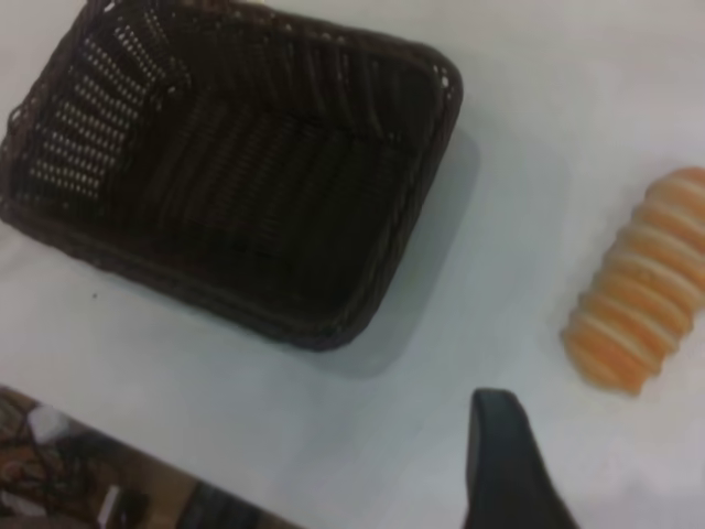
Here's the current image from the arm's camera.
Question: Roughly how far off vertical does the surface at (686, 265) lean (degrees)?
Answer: About 73 deg.

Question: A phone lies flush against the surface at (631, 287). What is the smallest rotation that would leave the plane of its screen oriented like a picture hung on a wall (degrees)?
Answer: About 79 deg.

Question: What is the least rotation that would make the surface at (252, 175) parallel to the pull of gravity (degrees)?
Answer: About 90 deg.

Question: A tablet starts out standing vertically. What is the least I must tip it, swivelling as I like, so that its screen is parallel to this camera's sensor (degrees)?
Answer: About 65 deg.

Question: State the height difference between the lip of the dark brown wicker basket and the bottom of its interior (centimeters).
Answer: About 9.7 cm.

